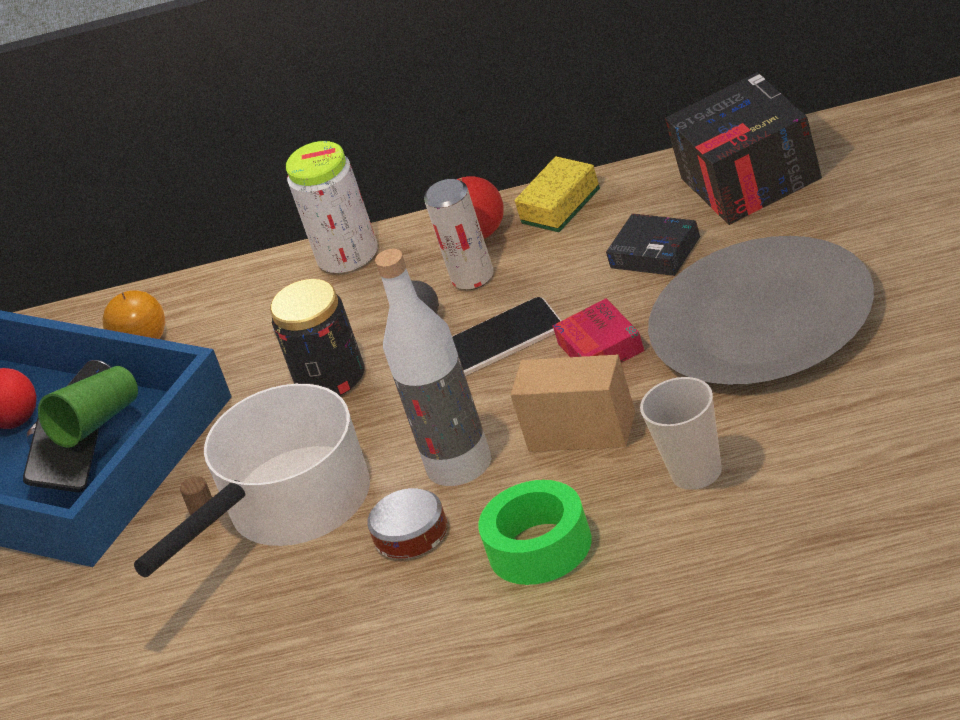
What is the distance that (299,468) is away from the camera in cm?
416.3

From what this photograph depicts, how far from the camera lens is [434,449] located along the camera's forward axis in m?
4.045

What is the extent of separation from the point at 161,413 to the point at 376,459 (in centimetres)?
25.9

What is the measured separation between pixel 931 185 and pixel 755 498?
54.8cm

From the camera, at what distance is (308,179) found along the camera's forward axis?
4.348m

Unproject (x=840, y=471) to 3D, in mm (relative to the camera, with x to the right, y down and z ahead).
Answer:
(390, 121, 3931)

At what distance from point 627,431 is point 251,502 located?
427mm

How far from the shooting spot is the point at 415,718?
3801 millimetres

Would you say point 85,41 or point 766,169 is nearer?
point 766,169

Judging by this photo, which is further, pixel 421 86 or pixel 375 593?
pixel 421 86

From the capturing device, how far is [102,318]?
4.407 metres

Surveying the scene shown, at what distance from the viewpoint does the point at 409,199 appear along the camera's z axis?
15.762 ft

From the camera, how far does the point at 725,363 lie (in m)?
4.112

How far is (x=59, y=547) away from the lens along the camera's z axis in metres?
4.135

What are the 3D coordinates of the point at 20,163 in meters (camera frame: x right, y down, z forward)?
(-0.598, -0.256, 4.727)

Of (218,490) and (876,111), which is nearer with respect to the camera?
(218,490)

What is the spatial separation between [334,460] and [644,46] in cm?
91.1
